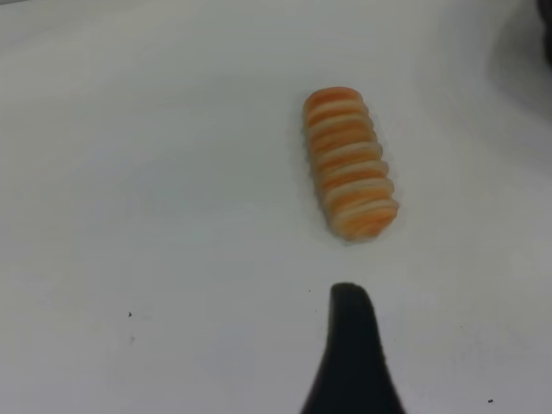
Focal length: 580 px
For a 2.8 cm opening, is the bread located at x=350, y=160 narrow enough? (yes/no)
No.

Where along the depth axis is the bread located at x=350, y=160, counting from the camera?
0.508 m.

